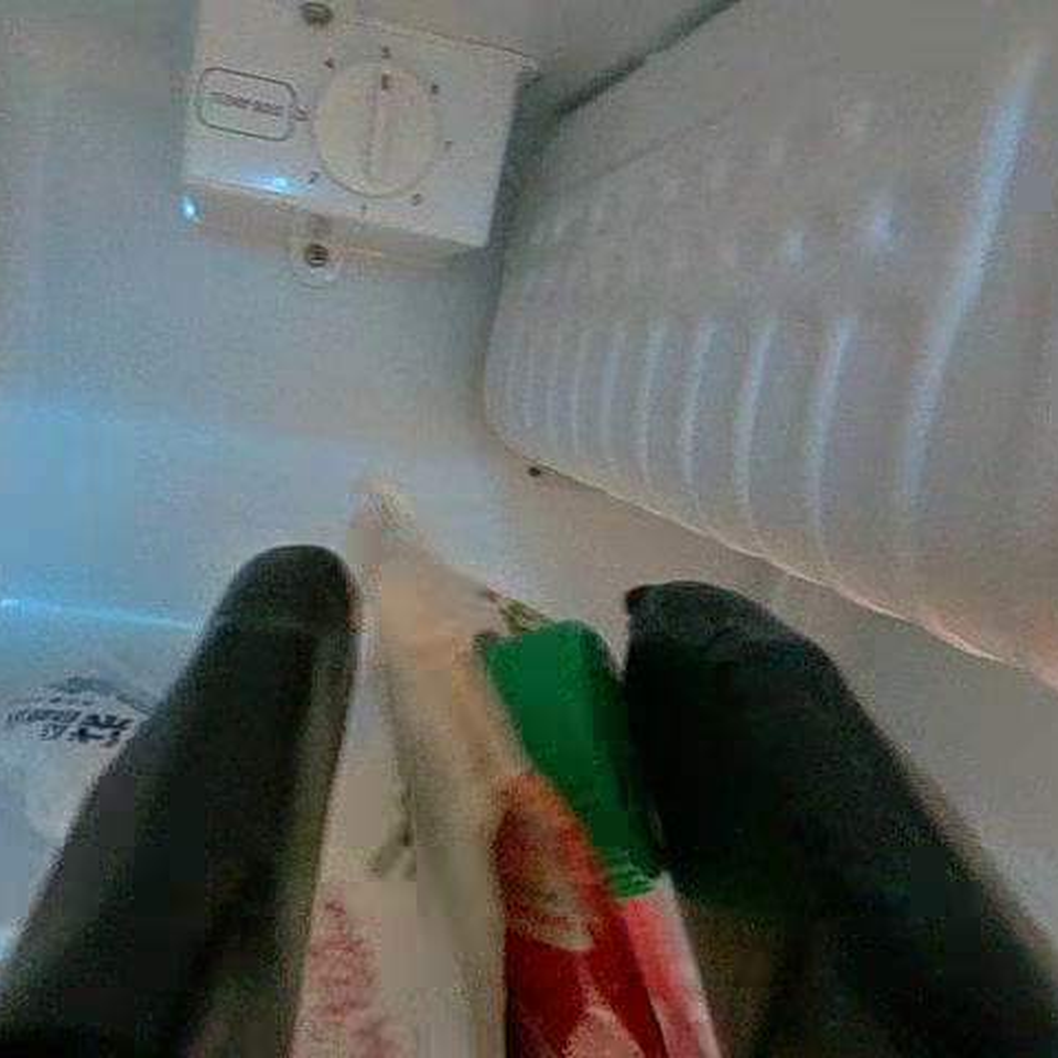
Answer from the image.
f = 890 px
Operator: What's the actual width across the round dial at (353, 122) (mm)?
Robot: 29 millimetres.
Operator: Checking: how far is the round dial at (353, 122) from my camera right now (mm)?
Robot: 212 millimetres.
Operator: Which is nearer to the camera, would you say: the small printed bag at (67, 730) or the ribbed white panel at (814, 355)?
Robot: The ribbed white panel.
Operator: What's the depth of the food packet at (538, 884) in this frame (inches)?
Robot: 2.9 inches.
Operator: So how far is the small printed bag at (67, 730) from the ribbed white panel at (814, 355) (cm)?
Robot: 20.2 centimetres.
